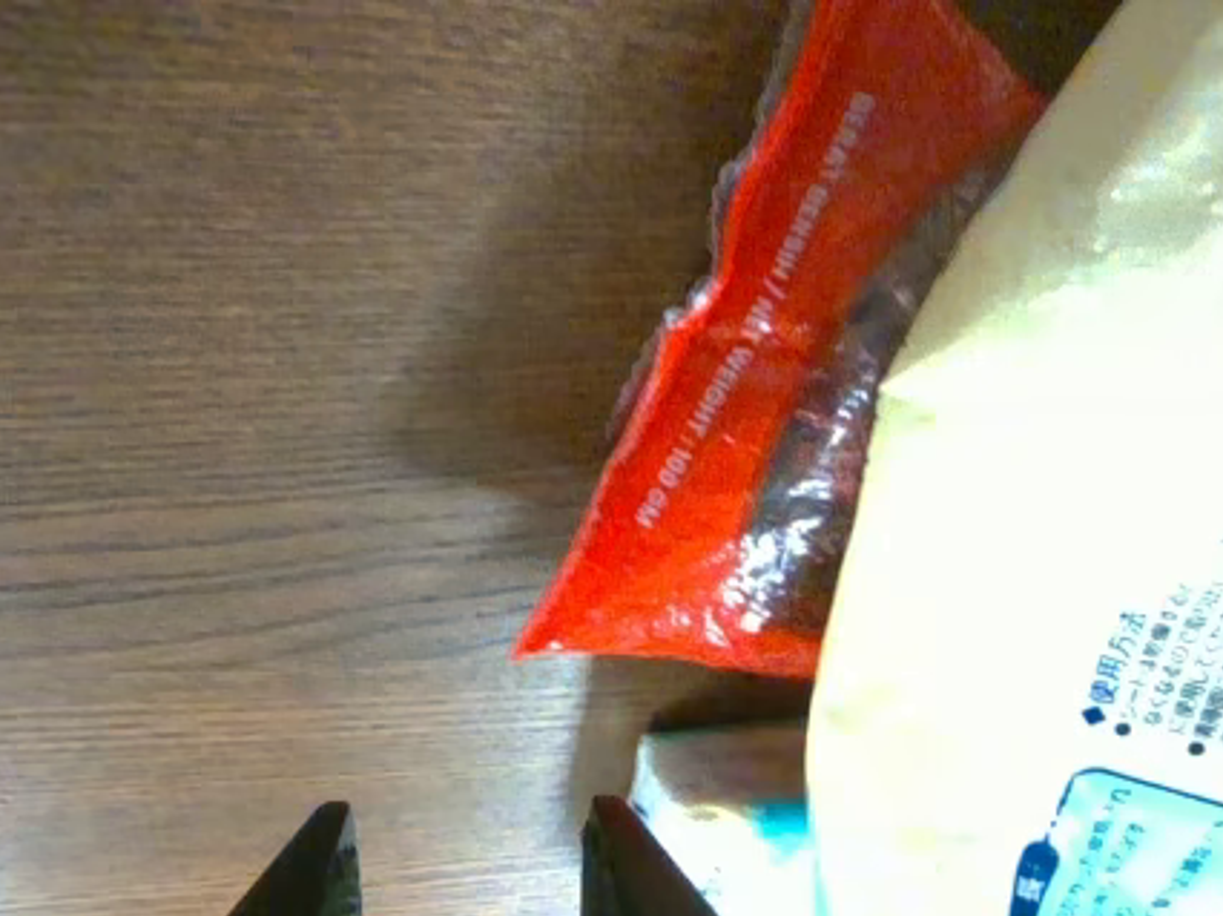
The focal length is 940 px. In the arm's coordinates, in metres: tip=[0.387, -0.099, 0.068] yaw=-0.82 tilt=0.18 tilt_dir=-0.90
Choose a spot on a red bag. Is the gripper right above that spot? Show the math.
Red bag: at (908, 104)
Where the gripper would land: (397, 511)
Error right in the image: about 0.063 m
Error up in the image: about 0.068 m
Image right, in the arm's axes = (cos(yaw), sin(yaw)) = (cos(-0.82), sin(-0.82)) = (0.682, -0.731)
Image up, in the arm's axes = (-sin(yaw), cos(yaw)) = (0.731, 0.682)
Move = error right * image right + error up * image up = 0.063 * (0.682, -0.731) + 0.068 * (0.731, 0.682) = (0.093, 0.000) m
New position = tip + move = (0.387, -0.099) + (0.093, 0.000) = (0.480, -0.099) m
Distance to move = sqrt(0.093^2 + 0.000^2) = 0.093 m
Lined up (within 0.02 m)? 0.093 >= 0.02, so no
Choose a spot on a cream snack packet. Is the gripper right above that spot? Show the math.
Cream snack packet: at (1103, 687)
Where the gripper would land: (397, 511)
Error right in the image: about 0.097 m
Error up in the image: about -0.008 m
Image right, in the arm's axes = (cos(yaw), sin(yaw)) = (cos(-0.82), sin(-0.82)) = (0.682, -0.731)
Image up, in the arm's axes = (-sin(yaw), cos(yaw)) = (0.731, 0.682)
Move = error right * image right + error up * image up = 0.097 * (0.682, -0.731) + (-0.008) * (0.731, 0.682) = (0.060, -0.076) m
New position = tip + move = (0.387, -0.099) + (0.060, -0.076) = (0.447, -0.175) m
Distance to move = sqrt(0.060^2 + (-0.076)^2) = 0.097 m
Lined up (within 0.02 m)? 0.097 >= 0.02, so no
